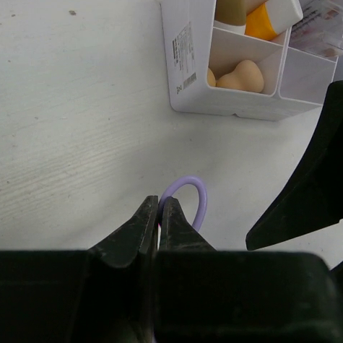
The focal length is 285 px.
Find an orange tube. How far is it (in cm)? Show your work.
Pixel: (262, 26)
Edge pixels: (253, 11), (263, 38)
Size in pixels = sqrt((263 - 253)^2 + (38 - 11)^2) = 29 px
Actual size ≈ 3.1 cm
Distance from the camera = focal length * actual size / size in pixels = 285 * 3.1 / 29 = 30.5 cm
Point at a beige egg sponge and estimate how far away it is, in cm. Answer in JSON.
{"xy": [242, 76], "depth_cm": 30.1}
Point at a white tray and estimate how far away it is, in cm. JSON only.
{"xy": [189, 69], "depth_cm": 28.4}
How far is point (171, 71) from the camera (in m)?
0.318
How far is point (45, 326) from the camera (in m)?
0.030
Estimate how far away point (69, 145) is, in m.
0.265
